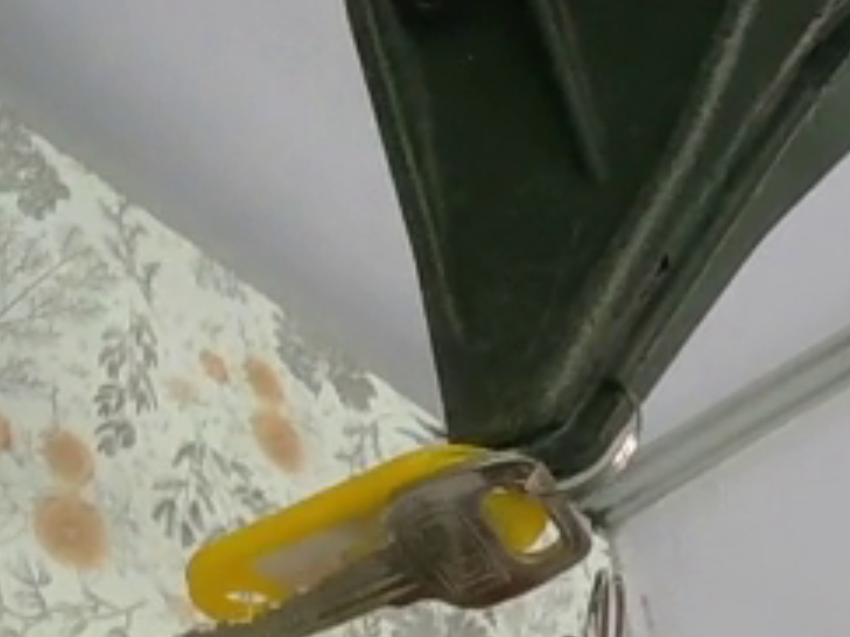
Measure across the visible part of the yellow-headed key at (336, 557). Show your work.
Actual size ≈ 4.7 cm
Endpoints: (189, 595), (569, 499)
Apparent size = √((569 - 189)² + (595 - 499)²) = 392 px
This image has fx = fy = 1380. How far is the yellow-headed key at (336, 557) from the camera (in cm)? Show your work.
Distance from the camera = focal length × actual size / apparent size = 1380 × 4.7 / 392 = 16.5 cm
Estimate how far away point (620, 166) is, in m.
0.161
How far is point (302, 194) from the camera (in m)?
0.869
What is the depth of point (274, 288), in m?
0.880
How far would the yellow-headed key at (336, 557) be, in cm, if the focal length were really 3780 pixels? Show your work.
Distance from the camera = focal length × actual size / apparent size = 3780 × 4.7 / 392 = 45.3 cm
